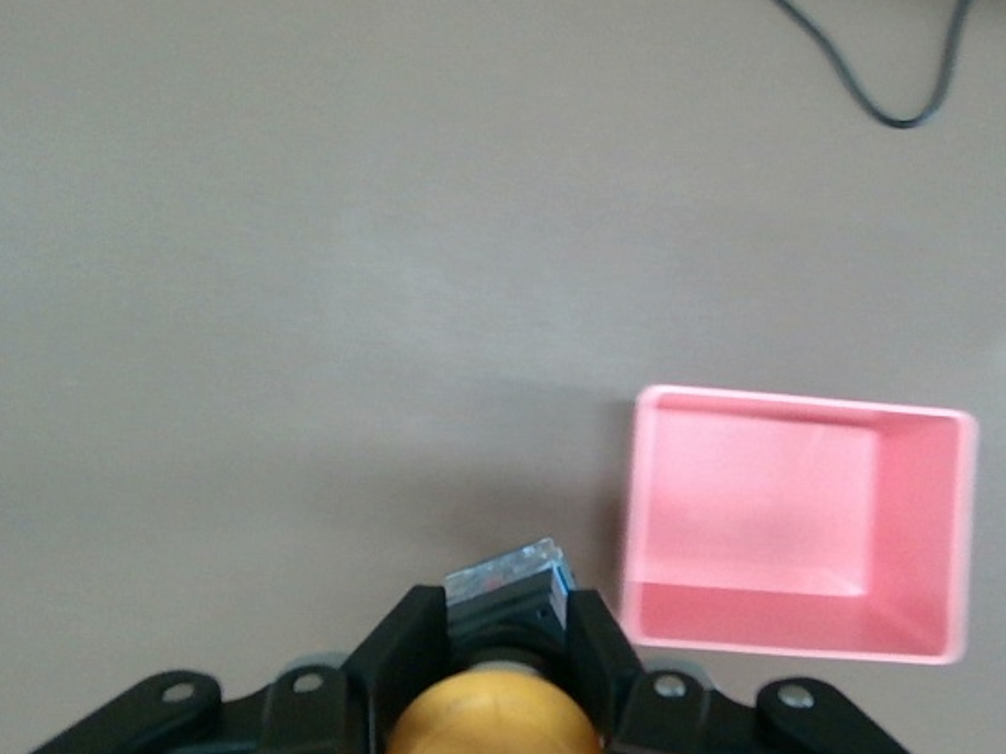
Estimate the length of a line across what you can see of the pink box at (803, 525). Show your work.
True span: about 15.1 cm
Endpoints: (624, 513), (968, 537)
Span in the image = sqrt((968 - 624)^2 + (537 - 513)^2) = 345 px
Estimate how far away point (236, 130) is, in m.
0.370
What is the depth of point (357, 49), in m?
0.374
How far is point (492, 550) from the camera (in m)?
0.366
